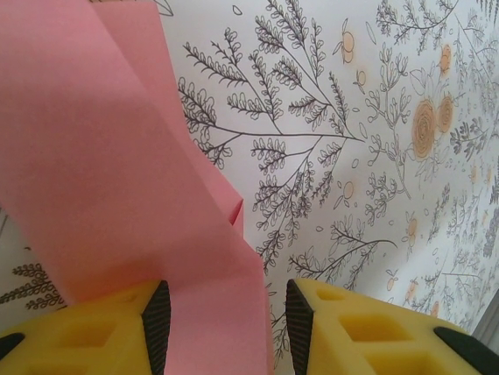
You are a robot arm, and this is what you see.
With the gripper as reference, the pink paper sheet at (56,120) sits to the left.
From the viewpoint of this photo, the pink paper sheet at (56,120) is 74mm away.
In the end effector frame, the vertical misalignment between the approach axis and the pink paper sheet at (56,120) is 49mm up.
